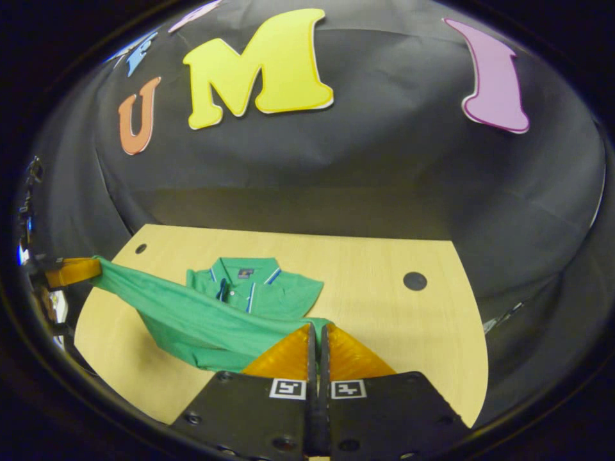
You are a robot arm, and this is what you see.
From where this photo was taken, how far away is the spot at (287, 296)? Roughly is fine. Don't use digits.
=> thirty-eight centimetres
How far away does the spot at (441, 111) sit from the point where this was shot? Roughly is fine. Don't use digits.
=> twenty-two centimetres
Okay, the spot at (192, 141) versus the spot at (344, 125): which one's closer to the camera?
=> the spot at (344, 125)
Looking at this photo, what's the depth of the spot at (289, 210)? Roughly is fine. Don't use digits.
=> forty-seven centimetres
Let me know whether the spot at (245, 237) is farther from the camera than 110 centimetres. Reply YES or NO.
=> NO
Is the spot at (233, 208) less than 26 centimetres away from where the picture was taken? Reply YES or NO.
=> NO
Next, the distance between the spot at (287, 296) and the spot at (192, 141). Roughly is fine. Don't use digits.
=> forty-five centimetres
